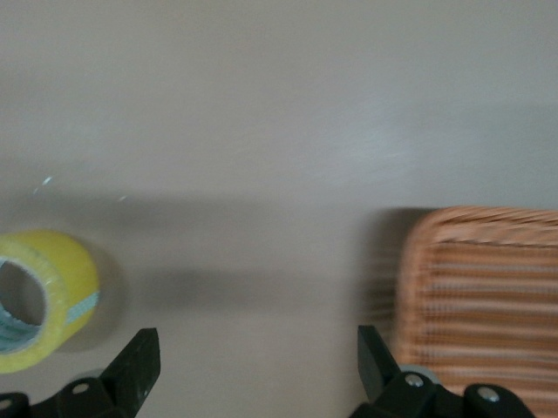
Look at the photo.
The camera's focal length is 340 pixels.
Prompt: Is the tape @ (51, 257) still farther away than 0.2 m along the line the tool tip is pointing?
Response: No

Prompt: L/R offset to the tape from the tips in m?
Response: left by 0.167

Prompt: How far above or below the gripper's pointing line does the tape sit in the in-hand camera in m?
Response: up by 0.012

